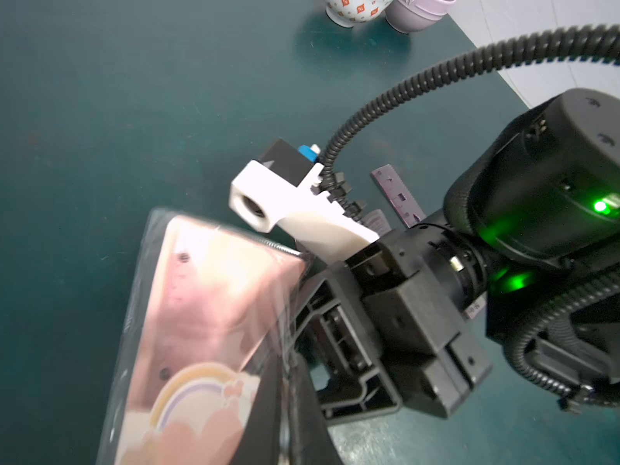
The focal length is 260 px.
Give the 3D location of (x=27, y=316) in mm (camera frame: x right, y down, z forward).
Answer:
(-154, 43, 128)

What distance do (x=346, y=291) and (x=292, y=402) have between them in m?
0.072

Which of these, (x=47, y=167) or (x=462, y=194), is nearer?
(x=462, y=194)

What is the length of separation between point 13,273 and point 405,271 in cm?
21.1

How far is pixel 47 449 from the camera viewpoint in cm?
11.4

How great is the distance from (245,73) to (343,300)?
0.808 feet

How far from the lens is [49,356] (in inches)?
4.95

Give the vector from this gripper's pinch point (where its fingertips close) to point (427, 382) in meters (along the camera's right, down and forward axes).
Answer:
(0.056, 0.008, 0.016)

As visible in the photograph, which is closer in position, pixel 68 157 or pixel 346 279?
pixel 346 279

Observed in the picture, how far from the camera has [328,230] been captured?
0.158 m

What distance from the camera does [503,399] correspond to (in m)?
0.231

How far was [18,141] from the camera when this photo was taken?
0.157 meters

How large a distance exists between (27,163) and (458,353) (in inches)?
10.50

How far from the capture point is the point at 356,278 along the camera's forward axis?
14.7 cm

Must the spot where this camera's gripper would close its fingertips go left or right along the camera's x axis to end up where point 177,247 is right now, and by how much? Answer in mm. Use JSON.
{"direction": "left", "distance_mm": 63}

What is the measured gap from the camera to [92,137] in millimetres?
177

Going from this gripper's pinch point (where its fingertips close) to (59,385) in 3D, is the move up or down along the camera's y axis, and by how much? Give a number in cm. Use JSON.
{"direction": "down", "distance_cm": 2.6}

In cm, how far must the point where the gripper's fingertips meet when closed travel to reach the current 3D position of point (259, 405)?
2.6

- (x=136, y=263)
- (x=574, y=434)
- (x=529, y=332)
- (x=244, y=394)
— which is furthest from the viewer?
(x=574, y=434)

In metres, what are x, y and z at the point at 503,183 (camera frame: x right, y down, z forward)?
(0.083, -0.020, 0.120)

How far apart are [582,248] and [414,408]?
9.4 centimetres

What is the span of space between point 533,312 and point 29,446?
244mm

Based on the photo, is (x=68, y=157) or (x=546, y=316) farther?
(x=68, y=157)

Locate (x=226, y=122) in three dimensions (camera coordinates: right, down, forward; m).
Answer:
(-0.077, -0.095, 0.231)

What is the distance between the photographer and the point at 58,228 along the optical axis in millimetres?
148

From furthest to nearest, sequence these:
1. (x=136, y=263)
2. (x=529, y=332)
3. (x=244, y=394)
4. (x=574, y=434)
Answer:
(x=574, y=434) → (x=136, y=263) → (x=529, y=332) → (x=244, y=394)

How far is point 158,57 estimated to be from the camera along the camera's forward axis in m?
0.231
